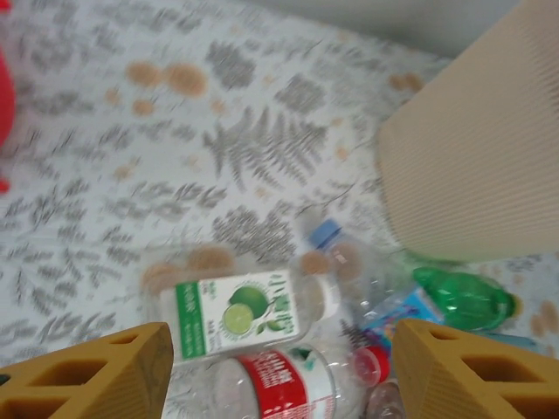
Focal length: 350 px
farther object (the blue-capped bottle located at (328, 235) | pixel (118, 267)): the blue-capped bottle located at (328, 235)
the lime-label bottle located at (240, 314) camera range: 25.9 cm
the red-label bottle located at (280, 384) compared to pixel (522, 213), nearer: the red-label bottle located at (280, 384)
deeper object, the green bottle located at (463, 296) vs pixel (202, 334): the green bottle located at (463, 296)
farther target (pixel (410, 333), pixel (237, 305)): pixel (237, 305)
